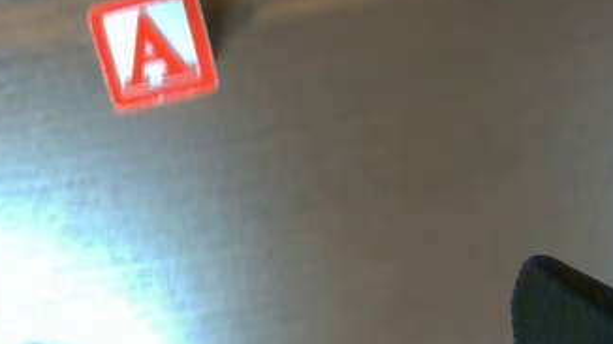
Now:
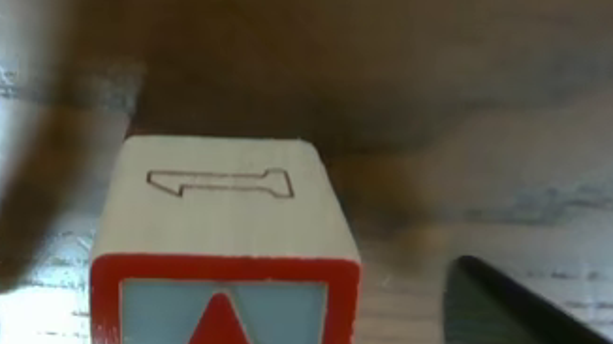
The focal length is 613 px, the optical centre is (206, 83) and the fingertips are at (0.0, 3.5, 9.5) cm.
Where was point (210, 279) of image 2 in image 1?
[135, 6]
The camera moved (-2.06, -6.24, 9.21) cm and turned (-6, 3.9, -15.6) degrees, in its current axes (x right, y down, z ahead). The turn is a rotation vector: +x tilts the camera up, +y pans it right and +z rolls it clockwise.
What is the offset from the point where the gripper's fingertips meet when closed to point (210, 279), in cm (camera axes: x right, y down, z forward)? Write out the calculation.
Same point in image 1: (135, 6)
Lens distortion: small
Corrected for the turn = (135, 6) rotated by (6, -3.9, 15.6) degrees = (124, -83)
Disparity in y = -83 − 279 = -362 px
Pixels from centre = -83 − 83 = -166 px
Depth = (focal length × move down − pixels from centre × move ahead) ÷ disparity = (613 × (-6.24) − (-166) × 9.21) ÷ (-362) = (-3825.12 − (-1528.86)) ÷ (-362) = -2296.26 ÷ (-362) = 6.3 cm
Right of the camera = (x − centre x) × depth ÷ focal length = (210 − 206) × 6.3 ÷ 613 = 0.0 cm
Down from the camera = (y − centre y) × depth ÷ focal length = (279 − 83) × 6.3 ÷ 613 = 2.0 cm
Offset = (right, down, depth) − fingertips = (0.0, 2.0, 6.3) − (0.0, 3.5, 9.5) = (0.0, -1.5, -3.2) cm
Would the fingertips close on that exact spot? no
